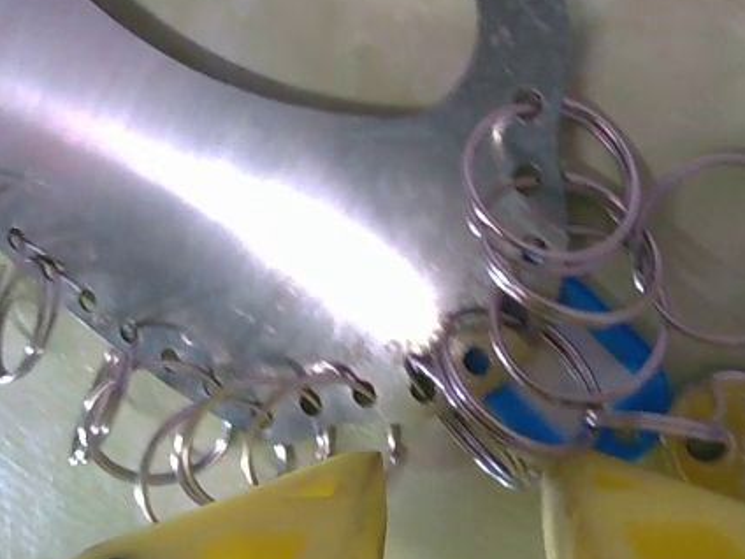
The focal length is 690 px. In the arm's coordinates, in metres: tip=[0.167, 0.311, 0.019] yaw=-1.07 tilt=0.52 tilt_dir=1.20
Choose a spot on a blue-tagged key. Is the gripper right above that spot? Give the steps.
Blue-tagged key: pixel (596, 340)
Spot straight below the gripper: (482, 460)
Offset right in the image ≈ 0.016 m
Offset up in the image ≈ 0.020 m
Image right, in the arm's axes = (cos(yaw), sin(yaw)) = (cos(-1.07), sin(-1.07)) = (0.480, -0.877)
Image up, in the arm's axes = (-sin(yaw), cos(yaw)) = (0.877, 0.480)
Move = offset right * image right + offset up * image up = 0.016 * (0.480, -0.877) + 0.020 * (0.877, 0.480) = (0.025, -0.004) m
Target = tip + move = (0.167, 0.311) + (0.025, -0.004) = (0.192, 0.307) m
Distance to move = sqrt(0.025^2 + (-0.004)^2) = 0.025 m
Lined up (within 0.02 m)? 0.025 >= 0.02, so no
